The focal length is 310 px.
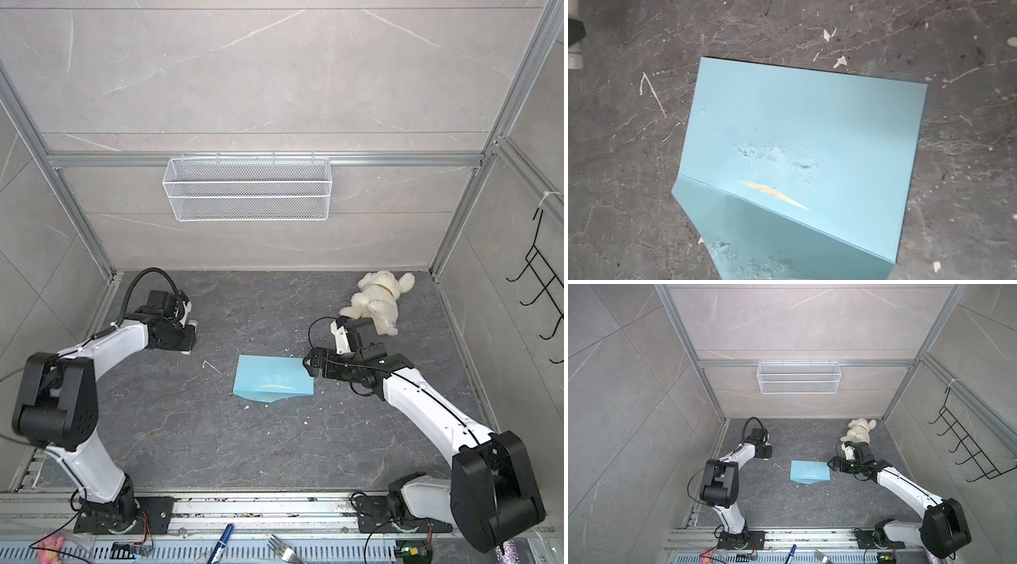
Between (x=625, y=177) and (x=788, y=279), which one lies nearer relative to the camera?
(x=788, y=279)

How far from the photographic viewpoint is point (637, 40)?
0.386 metres

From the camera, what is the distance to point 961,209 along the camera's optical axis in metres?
0.176

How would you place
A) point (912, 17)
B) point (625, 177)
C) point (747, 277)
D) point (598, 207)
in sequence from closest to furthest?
point (912, 17)
point (747, 277)
point (625, 177)
point (598, 207)

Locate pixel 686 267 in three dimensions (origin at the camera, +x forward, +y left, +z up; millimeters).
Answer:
(318, 98, -112)

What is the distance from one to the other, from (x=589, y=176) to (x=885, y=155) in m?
0.392

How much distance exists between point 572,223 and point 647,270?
17.4cm

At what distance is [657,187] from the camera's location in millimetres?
350

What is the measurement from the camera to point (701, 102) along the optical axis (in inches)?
12.19

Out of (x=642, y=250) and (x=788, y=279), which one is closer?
(x=788, y=279)

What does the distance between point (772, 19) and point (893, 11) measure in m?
0.108

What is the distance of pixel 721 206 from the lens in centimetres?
28.2

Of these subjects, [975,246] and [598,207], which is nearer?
[975,246]

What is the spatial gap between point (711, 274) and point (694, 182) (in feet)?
0.261

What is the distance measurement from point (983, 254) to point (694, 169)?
24.4 centimetres

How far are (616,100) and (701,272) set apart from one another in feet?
0.758

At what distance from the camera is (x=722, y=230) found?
270 mm

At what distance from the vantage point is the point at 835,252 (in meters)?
0.221

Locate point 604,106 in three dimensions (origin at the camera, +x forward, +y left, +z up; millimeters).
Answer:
(422, 233, 42)

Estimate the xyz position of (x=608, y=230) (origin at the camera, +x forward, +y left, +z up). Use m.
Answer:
(0.400, 0.212, -0.098)

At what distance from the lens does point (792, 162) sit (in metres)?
0.246

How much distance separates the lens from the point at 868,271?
20.8cm

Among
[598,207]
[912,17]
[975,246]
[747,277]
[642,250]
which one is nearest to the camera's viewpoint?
[975,246]
